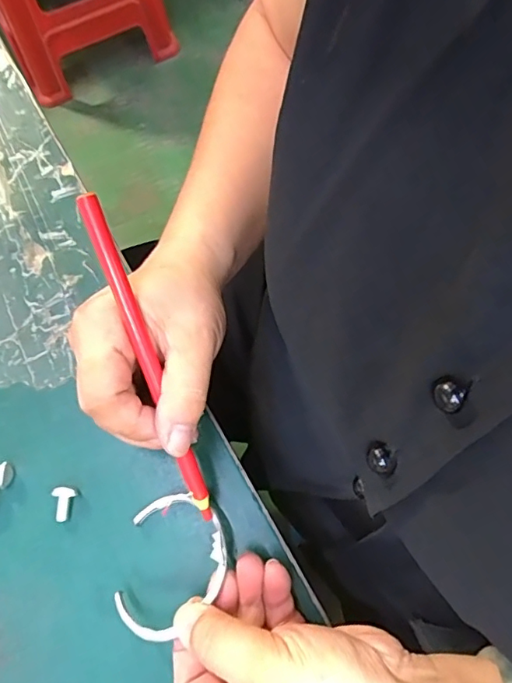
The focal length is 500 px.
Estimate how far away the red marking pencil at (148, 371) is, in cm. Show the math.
Opposite edges: (84, 193), (209, 520)
Real size across the view ≈ 16.5 cm
Size in the image = sqrt((209 - 84)^2 + (520 - 193)^2) = 350 px
Distance = focal length * real size / size in the image = 500 * 16.5 / 350 = 23.6 cm
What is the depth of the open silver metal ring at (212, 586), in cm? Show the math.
Opposite edges: (171, 494), (171, 640)
Real size across the view ≈ 7.3 cm
Size in the image = 640 - 494 = 146 px
Distance = focal length * real size / size in the image = 500 * 7.3 / 146 = 25.0 cm
